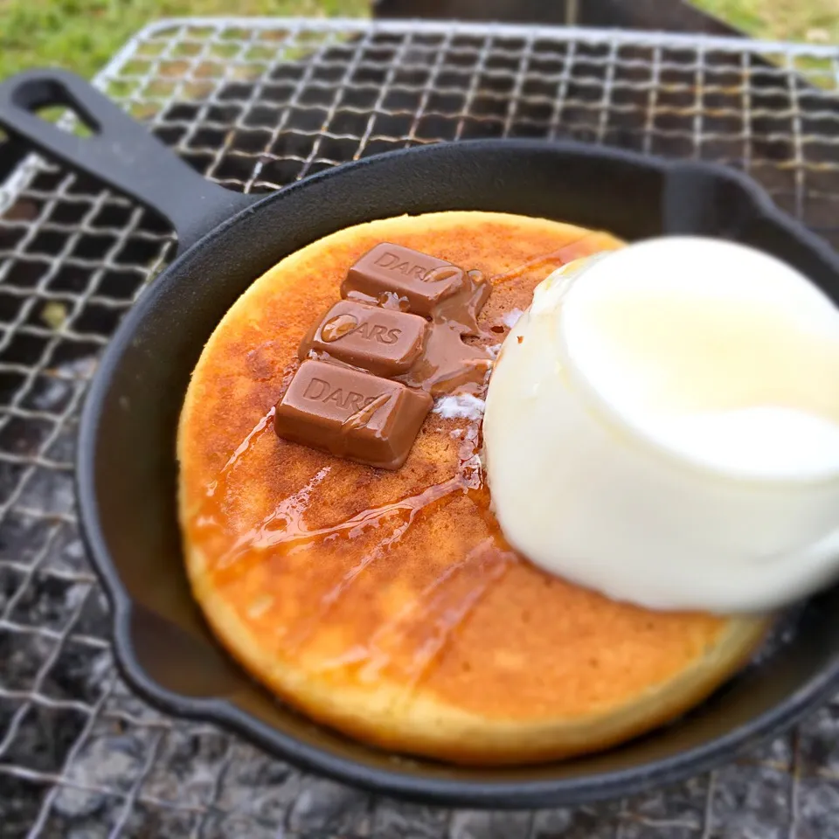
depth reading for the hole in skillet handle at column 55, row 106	30.7 centimeters
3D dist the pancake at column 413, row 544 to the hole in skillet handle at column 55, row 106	14.9 centimeters
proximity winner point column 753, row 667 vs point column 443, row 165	point column 753, row 667
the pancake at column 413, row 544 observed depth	24.1 centimeters
